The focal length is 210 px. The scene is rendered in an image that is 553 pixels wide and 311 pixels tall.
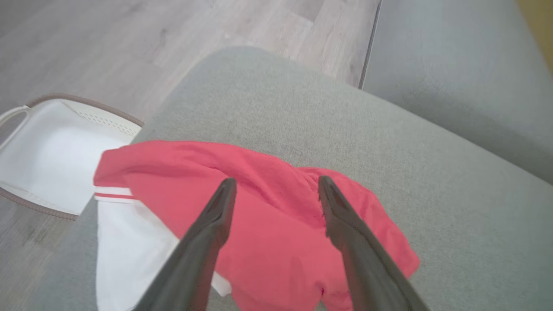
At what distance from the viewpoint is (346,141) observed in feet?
0.945

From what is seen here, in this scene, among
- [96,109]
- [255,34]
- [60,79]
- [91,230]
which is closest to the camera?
[91,230]

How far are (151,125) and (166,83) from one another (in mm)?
530

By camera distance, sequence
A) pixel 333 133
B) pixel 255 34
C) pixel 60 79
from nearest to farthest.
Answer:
pixel 333 133 → pixel 60 79 → pixel 255 34

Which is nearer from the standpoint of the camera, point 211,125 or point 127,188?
point 127,188

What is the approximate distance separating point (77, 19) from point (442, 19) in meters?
1.200

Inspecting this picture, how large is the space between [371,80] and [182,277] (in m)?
0.743

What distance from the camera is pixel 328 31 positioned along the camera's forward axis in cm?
99.7

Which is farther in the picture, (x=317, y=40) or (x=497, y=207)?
(x=317, y=40)

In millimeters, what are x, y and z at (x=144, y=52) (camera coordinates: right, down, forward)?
(-463, -396, 722)

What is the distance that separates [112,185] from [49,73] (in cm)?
74.3

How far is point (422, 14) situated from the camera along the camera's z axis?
59.2cm

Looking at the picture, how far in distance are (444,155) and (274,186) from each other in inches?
11.70

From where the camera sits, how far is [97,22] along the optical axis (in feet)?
2.373

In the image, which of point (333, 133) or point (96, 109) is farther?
point (96, 109)

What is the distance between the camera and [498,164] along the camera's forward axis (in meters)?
0.355

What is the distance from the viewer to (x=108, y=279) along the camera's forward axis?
18.4 centimetres

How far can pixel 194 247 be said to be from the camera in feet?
0.216

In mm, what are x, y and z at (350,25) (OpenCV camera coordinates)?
(381, -722, 1067)

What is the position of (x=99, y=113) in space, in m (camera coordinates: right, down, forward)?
(-0.396, -0.116, 0.458)

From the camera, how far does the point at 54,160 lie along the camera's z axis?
1.461ft

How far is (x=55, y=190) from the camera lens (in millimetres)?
420

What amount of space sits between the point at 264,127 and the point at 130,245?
19.0 centimetres
